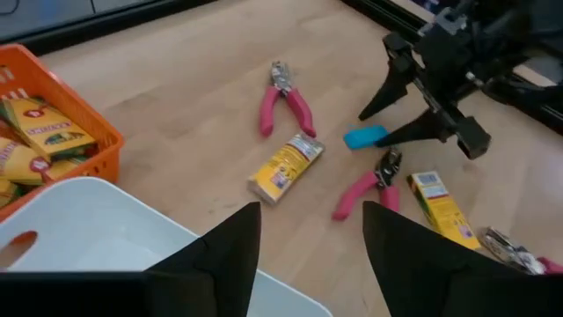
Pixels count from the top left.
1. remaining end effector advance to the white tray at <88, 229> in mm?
Estimated 91 mm.
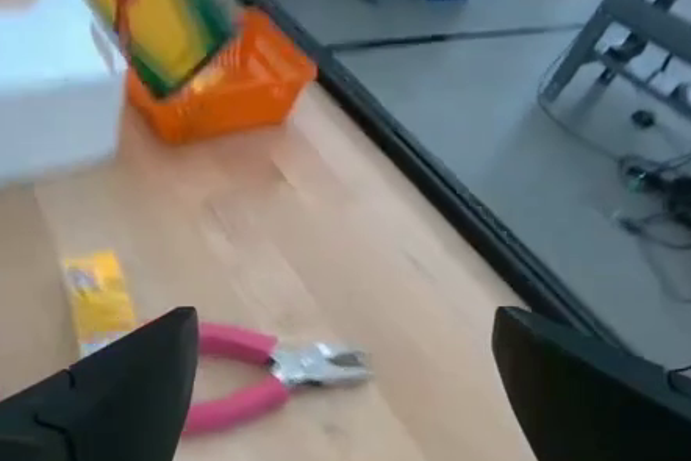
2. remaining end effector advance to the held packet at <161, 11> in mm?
Estimated 269 mm.
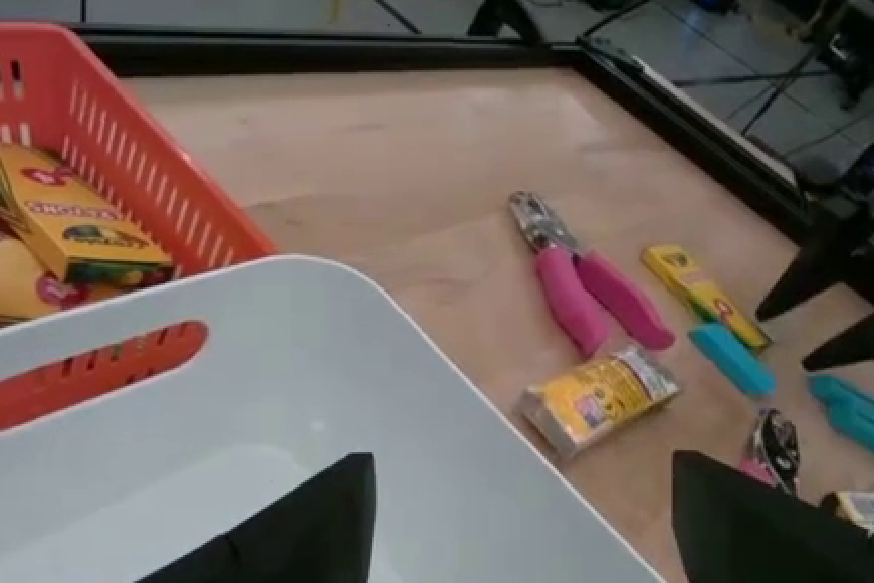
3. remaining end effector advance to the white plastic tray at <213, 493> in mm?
Estimated 87 mm.
